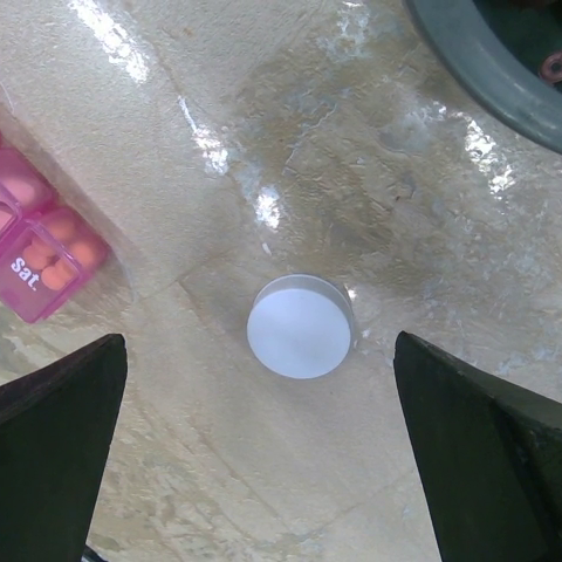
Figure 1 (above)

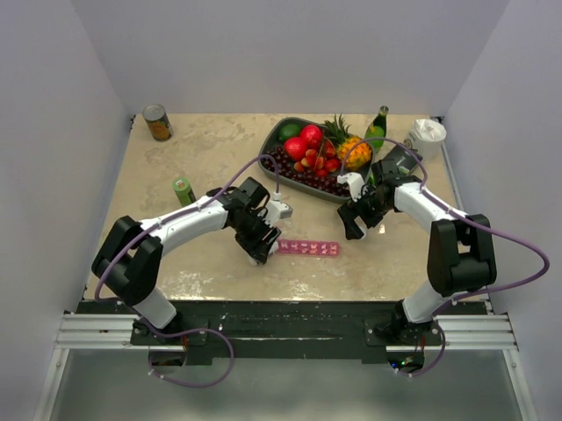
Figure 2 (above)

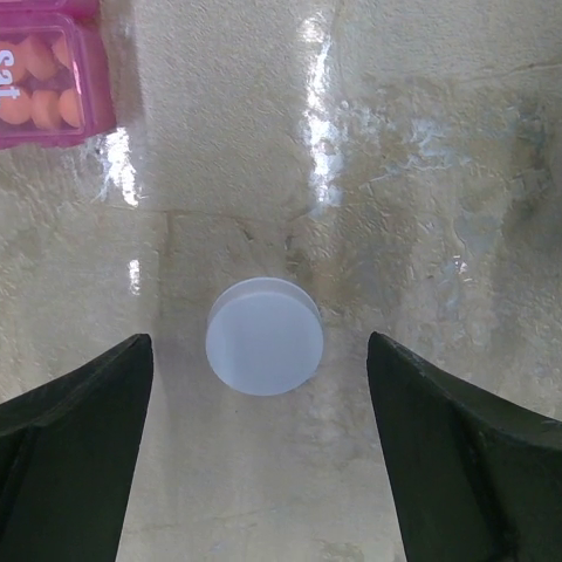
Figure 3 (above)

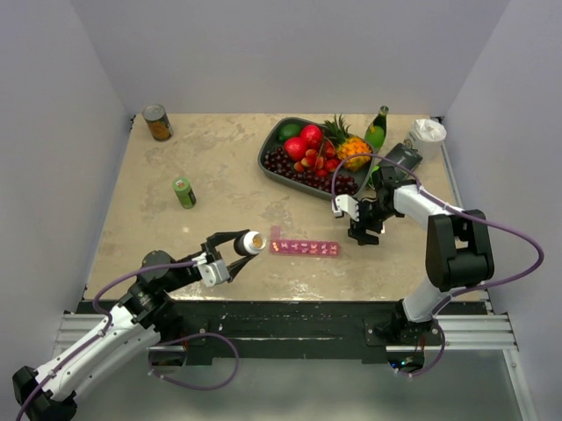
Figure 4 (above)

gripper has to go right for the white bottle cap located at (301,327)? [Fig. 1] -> yes
